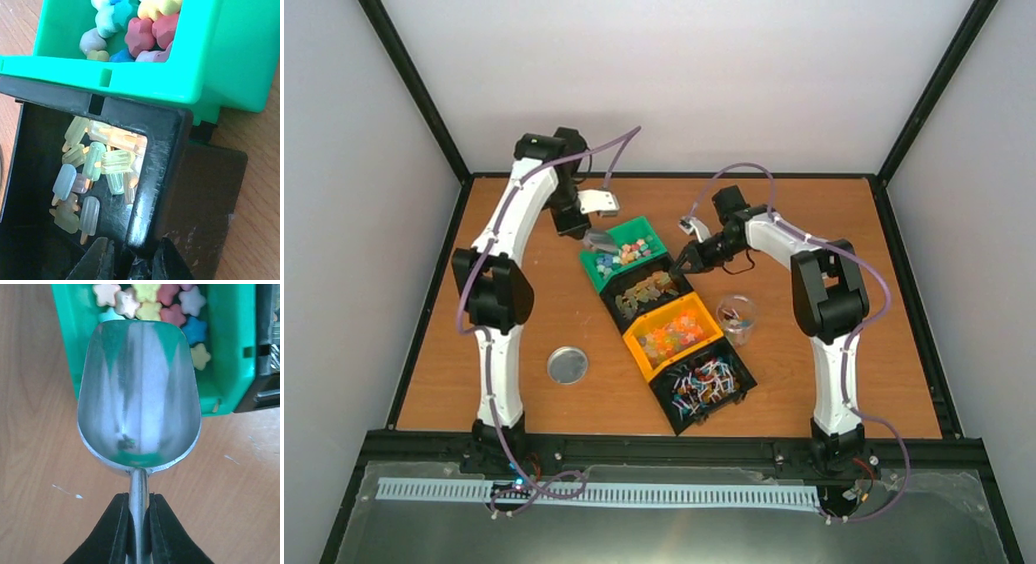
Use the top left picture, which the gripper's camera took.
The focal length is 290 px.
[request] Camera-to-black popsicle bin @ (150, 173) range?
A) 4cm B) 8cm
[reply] B
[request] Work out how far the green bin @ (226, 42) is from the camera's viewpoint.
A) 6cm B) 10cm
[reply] B
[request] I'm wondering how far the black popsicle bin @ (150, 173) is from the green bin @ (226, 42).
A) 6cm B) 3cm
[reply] A
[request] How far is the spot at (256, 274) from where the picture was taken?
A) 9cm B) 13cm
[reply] B
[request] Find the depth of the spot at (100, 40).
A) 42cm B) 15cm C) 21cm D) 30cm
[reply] C
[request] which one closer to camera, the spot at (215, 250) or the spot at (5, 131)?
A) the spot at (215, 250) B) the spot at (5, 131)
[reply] A
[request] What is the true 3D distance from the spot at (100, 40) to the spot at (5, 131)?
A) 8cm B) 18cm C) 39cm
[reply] B
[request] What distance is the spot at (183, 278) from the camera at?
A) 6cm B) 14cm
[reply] A
